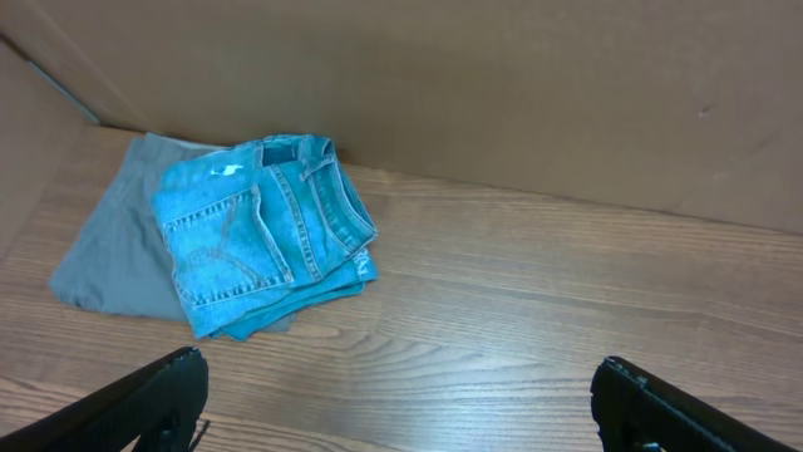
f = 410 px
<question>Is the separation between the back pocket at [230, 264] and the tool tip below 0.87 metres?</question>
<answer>Yes.</answer>
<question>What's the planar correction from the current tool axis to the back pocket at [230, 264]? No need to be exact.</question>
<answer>Left: 0.21 metres; down: 0.18 metres.</answer>
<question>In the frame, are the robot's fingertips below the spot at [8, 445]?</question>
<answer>No.</answer>
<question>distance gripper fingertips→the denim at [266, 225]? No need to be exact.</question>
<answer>0.43 metres.</answer>
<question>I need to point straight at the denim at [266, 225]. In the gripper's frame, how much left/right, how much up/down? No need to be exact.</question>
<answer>Left: 0.17 metres; down: 0.14 metres.</answer>
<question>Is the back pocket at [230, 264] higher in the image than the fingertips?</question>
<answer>Yes.</answer>
